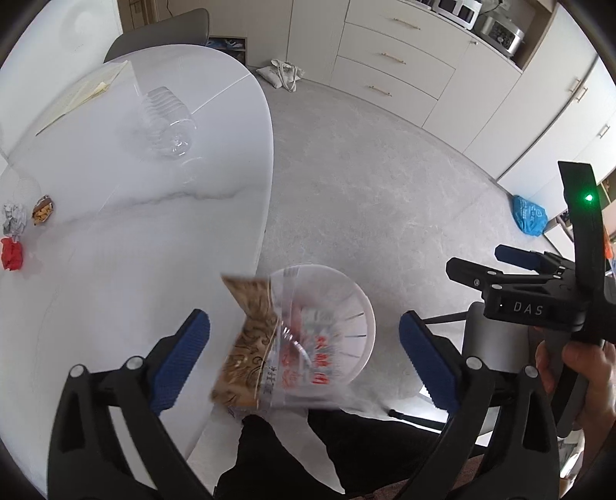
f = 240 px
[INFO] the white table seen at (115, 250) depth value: 19.8 cm
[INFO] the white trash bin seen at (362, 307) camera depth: 45.4 cm
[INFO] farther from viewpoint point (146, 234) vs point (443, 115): point (443, 115)
